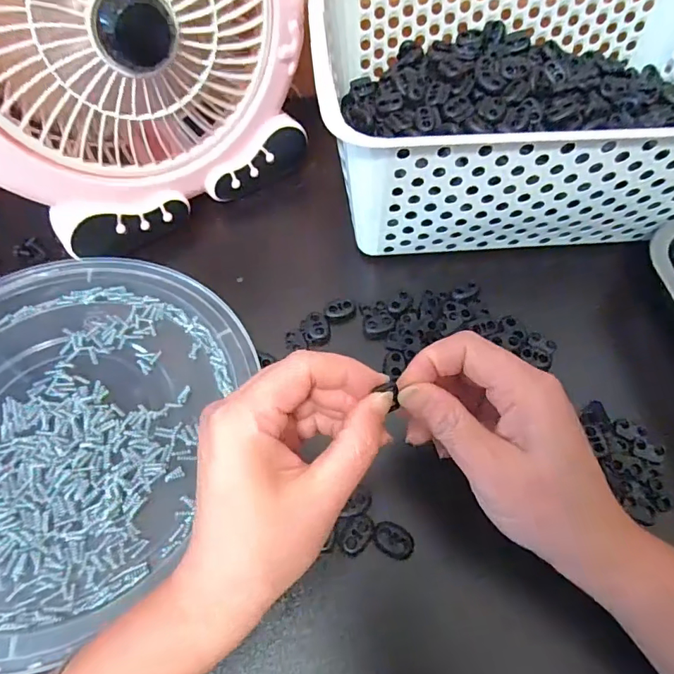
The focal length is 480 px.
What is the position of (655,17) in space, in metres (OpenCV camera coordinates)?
(0.277, -0.278, 0.417)

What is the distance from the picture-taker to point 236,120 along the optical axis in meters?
0.362

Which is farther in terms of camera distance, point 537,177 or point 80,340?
point 80,340

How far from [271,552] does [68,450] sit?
166 millimetres

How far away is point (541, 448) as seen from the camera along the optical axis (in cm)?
19.9

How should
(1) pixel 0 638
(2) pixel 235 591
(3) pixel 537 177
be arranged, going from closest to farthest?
(2) pixel 235 591 < (1) pixel 0 638 < (3) pixel 537 177

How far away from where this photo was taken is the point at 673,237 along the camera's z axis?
0.316 meters

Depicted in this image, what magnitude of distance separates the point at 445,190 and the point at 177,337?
19.8 centimetres

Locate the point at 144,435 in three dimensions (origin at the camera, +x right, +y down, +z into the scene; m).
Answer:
(-0.115, 0.059, 0.288)

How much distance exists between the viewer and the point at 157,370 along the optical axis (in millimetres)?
311

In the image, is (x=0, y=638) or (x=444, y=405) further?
(x=0, y=638)

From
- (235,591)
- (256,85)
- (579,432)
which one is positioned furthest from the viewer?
(256,85)

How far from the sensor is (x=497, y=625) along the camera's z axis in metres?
0.292

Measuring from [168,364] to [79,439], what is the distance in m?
0.067

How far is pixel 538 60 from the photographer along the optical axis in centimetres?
38.5

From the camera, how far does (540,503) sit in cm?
19.6

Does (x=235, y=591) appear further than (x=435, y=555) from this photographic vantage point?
No

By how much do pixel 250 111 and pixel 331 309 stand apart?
0.167 m

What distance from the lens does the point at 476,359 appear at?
0.213 m

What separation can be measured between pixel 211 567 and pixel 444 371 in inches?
4.97

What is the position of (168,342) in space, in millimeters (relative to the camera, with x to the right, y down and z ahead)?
(-113, 4, 321)

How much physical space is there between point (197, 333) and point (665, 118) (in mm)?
378

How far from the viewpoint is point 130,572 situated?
0.826 ft
